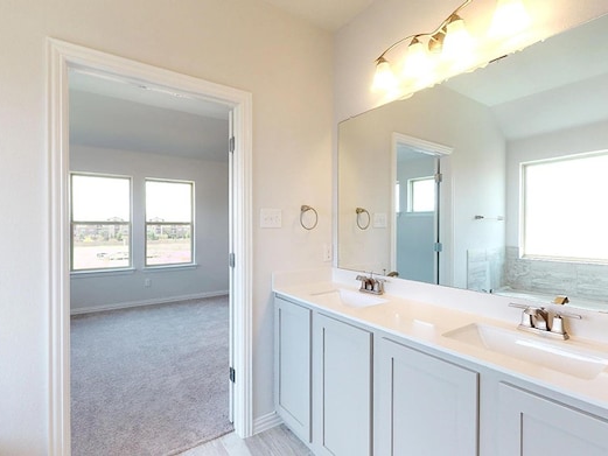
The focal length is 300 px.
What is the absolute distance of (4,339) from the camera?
3.94 ft

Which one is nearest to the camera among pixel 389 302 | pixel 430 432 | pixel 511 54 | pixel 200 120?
pixel 430 432

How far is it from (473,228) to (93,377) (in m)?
3.16

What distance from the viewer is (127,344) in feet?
10.7

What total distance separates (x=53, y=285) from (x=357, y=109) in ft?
6.56

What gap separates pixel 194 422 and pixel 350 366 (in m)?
1.27

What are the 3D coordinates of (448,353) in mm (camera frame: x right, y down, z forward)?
(506, 444, 1081)

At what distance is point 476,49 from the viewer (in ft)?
4.84

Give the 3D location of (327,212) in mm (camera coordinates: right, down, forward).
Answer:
(170, -113, 2260)

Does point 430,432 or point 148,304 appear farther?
point 148,304

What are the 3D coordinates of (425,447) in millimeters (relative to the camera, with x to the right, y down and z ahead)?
(452, 823, 1148)

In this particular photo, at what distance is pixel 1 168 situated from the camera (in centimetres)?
119

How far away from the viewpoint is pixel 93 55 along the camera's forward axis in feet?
4.45

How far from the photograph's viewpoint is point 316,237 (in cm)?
221

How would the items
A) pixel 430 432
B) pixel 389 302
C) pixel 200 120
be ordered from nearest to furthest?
pixel 430 432
pixel 389 302
pixel 200 120

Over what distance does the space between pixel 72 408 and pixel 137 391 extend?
42cm

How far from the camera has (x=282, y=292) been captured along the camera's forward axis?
1.93 meters

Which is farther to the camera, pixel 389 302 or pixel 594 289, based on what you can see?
pixel 389 302

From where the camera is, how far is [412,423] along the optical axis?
119 centimetres

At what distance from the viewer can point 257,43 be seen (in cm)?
190

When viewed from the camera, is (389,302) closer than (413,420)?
No

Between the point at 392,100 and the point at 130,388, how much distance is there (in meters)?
2.90

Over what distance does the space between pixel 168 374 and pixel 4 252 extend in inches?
73.5
